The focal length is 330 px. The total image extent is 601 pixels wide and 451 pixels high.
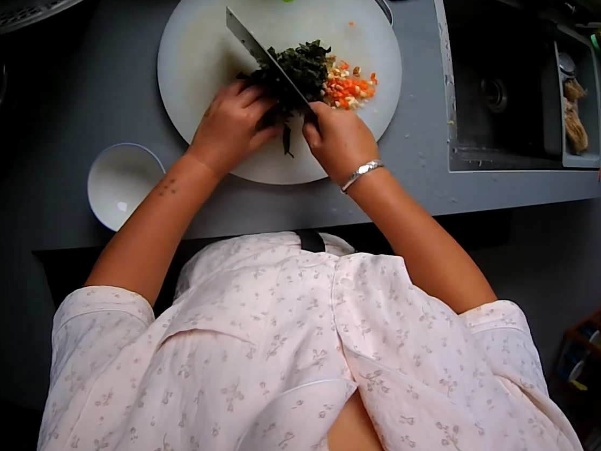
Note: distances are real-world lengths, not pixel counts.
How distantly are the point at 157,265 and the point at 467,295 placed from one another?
1.085ft

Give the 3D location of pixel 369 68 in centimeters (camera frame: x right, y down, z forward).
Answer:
(10.9, -24.5, 46.8)

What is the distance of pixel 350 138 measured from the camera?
0.360 m

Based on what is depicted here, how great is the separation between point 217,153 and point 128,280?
0.592 feet

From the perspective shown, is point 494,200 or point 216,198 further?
point 494,200

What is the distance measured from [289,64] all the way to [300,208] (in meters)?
0.218

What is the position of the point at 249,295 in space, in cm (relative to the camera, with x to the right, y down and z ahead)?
(-3.7, 5.2, 24.1)

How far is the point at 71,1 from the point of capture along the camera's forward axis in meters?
0.255

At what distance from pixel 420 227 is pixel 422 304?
0.381ft

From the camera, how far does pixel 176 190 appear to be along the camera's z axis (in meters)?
0.358

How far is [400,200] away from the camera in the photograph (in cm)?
35.1

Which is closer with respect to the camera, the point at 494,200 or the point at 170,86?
the point at 170,86

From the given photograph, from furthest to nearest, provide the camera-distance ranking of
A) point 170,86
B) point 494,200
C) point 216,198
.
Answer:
point 494,200 → point 216,198 → point 170,86

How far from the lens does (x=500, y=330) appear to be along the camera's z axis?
26.6 cm

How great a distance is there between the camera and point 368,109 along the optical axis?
0.487 m

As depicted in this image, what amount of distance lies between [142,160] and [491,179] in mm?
632

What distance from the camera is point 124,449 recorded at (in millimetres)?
133

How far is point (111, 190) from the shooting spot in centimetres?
41.6

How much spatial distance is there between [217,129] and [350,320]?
0.885 feet

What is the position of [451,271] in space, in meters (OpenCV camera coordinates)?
(0.159, 0.048, 0.319)

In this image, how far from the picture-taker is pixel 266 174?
484 mm

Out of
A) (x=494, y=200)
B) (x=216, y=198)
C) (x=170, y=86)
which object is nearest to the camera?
(x=170, y=86)
